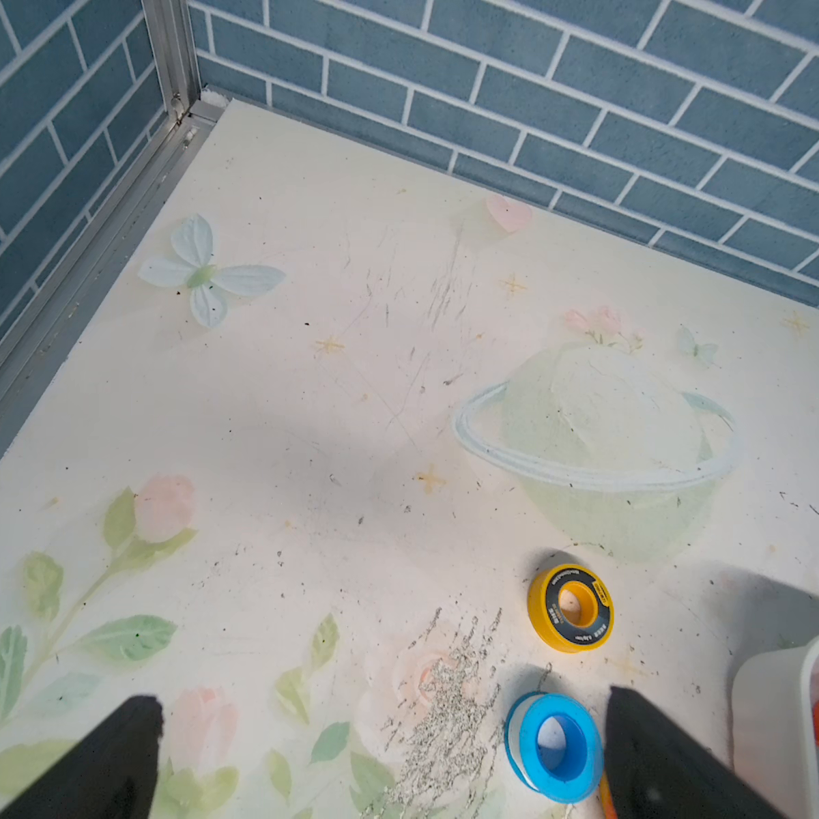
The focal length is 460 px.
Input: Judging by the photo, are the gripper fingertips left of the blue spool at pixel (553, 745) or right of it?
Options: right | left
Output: left
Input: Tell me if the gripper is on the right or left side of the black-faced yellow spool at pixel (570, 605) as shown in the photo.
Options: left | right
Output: left
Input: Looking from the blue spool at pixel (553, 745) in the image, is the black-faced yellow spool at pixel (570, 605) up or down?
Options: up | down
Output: up
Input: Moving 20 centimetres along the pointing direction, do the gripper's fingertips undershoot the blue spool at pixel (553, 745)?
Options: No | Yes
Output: No
